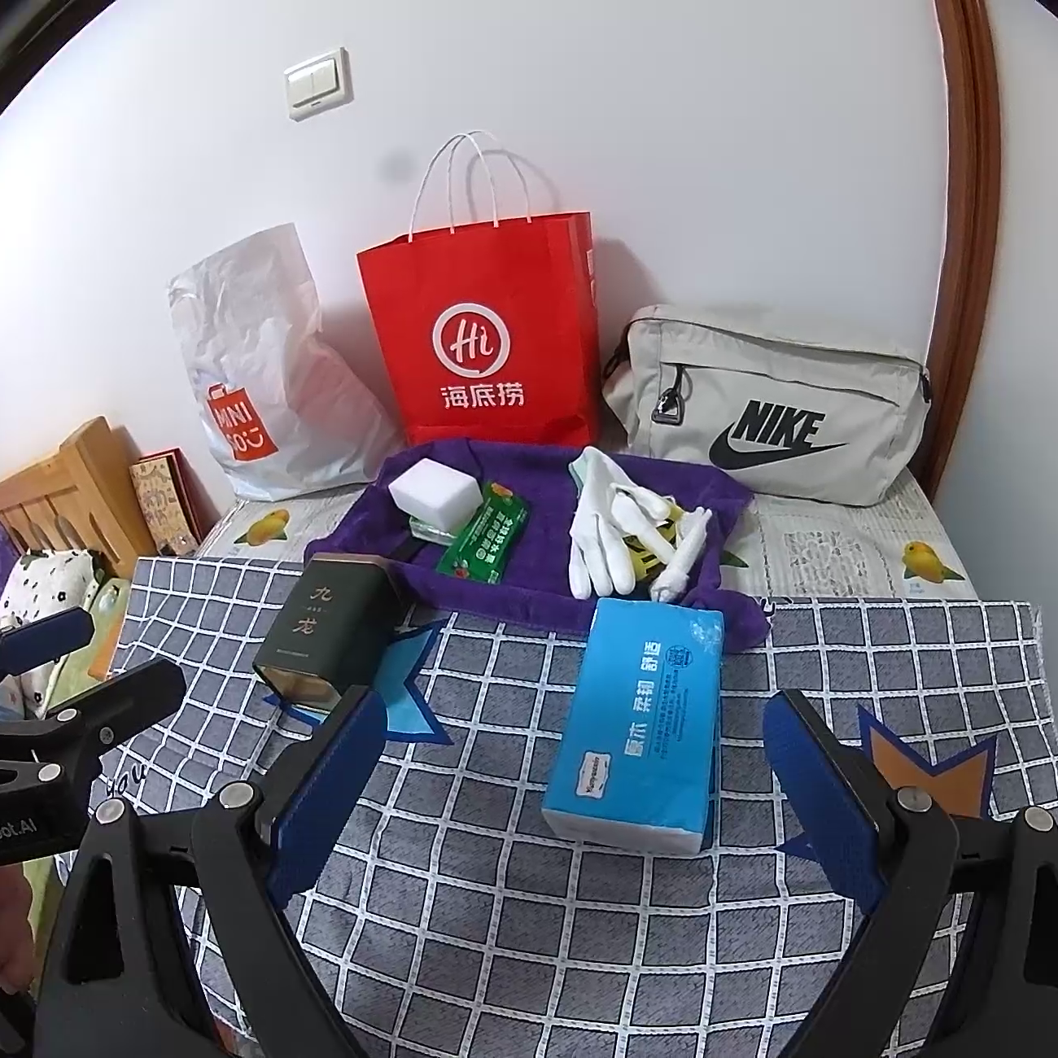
For the white sponge block near (x=444, y=497) to get to the grey Nike bag near (x=810, y=409), it must be dragged across the image to the right.
Vertical direction in the photo, the grey Nike bag near (x=810, y=409) to the blue soft tissue pack: down.
Moving the blue soft tissue pack over to the white sponge block near (x=444, y=497) requires a horizontal shift in the frame to the left.
